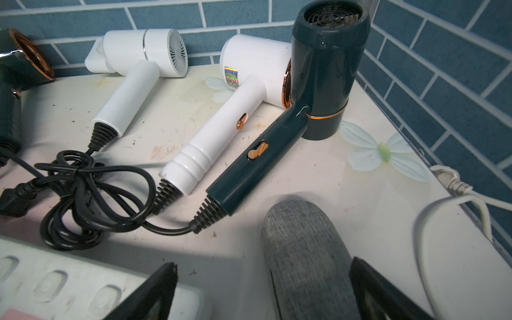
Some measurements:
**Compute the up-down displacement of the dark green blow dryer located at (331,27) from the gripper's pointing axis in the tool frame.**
Up 11.6 cm.

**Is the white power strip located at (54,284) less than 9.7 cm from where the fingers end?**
Nope.

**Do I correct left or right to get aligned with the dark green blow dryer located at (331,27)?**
Right.

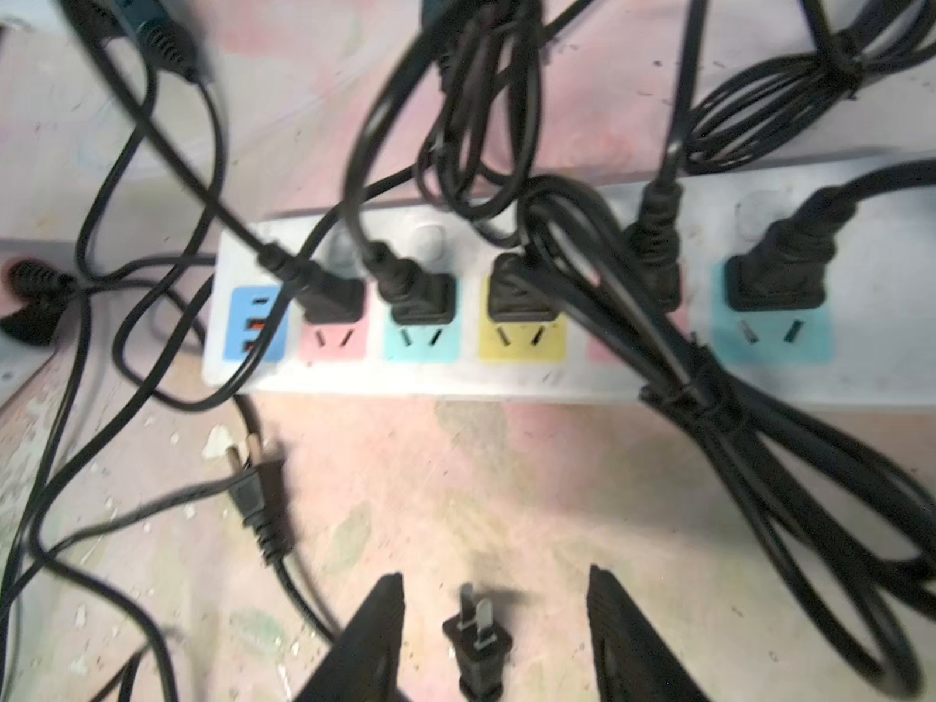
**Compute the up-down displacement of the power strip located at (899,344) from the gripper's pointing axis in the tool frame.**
Up 3.7 cm.

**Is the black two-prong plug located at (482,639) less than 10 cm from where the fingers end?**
Yep.

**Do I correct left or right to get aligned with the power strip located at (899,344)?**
Right.

